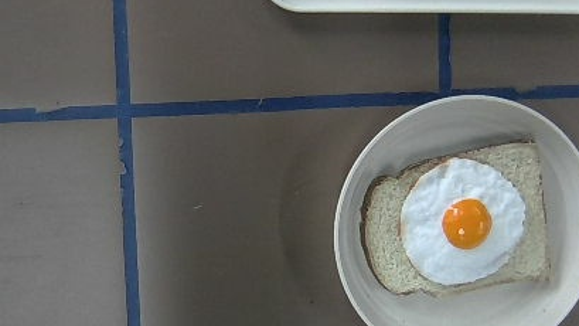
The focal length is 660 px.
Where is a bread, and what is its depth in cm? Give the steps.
Pixel: (514, 158)
Edges: (363, 238), (544, 208)
Size in the image = √((544 − 363)² + (238 − 208)²) = 183 px
Actual size ≈ 13.7 cm
Distance from the camera = focal length × actual size / size in the image = 660 × 13.7 / 183 = 49.4 cm
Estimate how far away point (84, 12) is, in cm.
47.5
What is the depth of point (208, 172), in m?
0.49
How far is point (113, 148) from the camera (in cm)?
48.5
